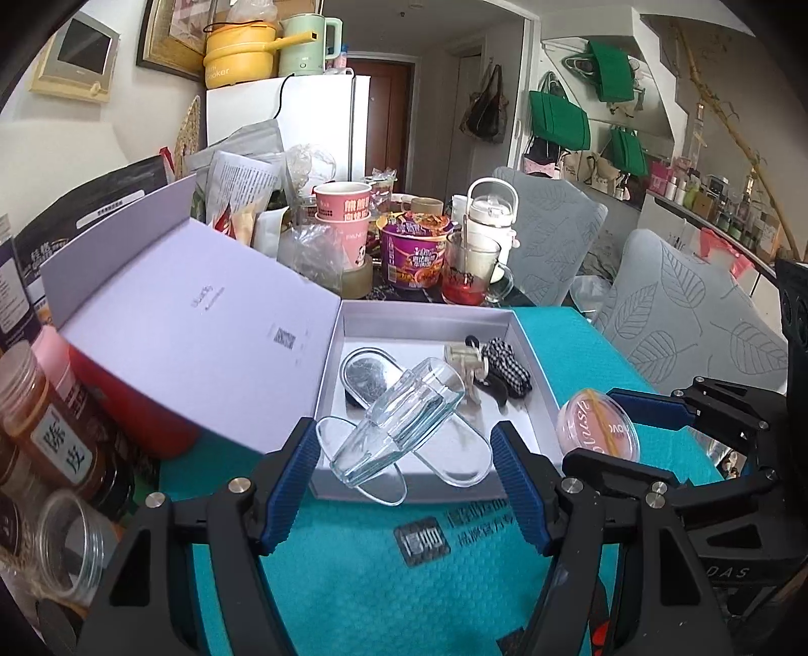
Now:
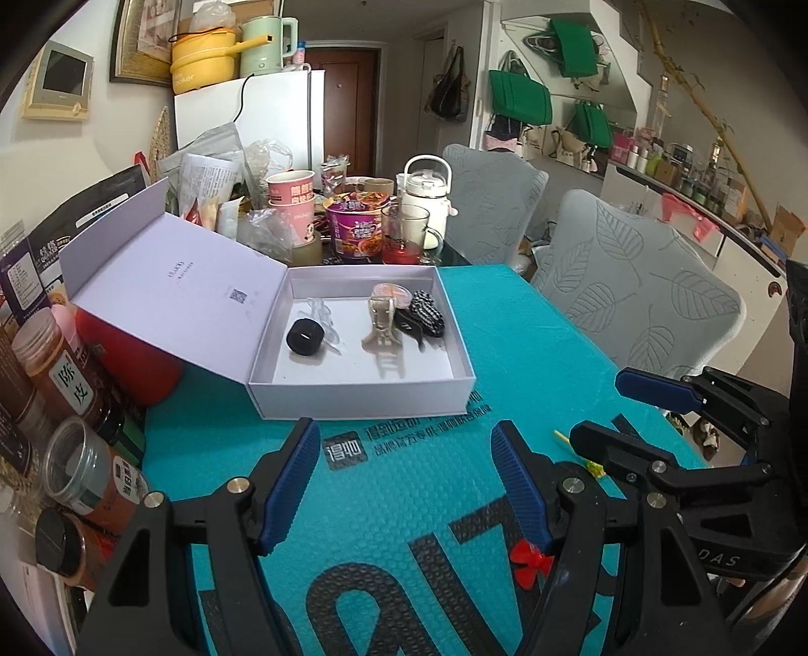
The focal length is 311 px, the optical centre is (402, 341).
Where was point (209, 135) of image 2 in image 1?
[246, 132]
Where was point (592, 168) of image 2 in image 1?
[625, 196]
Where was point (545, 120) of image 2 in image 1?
[583, 145]
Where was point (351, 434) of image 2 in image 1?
[429, 521]
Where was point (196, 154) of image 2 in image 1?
[230, 152]
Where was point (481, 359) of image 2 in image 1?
hidden
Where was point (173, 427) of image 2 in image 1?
[197, 493]
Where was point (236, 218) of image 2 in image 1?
[277, 233]
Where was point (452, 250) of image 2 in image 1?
[513, 287]
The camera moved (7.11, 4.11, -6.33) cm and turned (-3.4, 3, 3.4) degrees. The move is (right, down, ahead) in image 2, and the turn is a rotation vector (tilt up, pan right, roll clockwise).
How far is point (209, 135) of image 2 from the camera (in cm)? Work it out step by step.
In image 1: (246, 132)
Lens distortion: too large to triangulate
Depth ≈ 42.2 cm
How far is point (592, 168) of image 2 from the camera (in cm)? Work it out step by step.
In image 1: (625, 196)
Lens distortion: too large to triangulate
Depth ≈ 186.7 cm
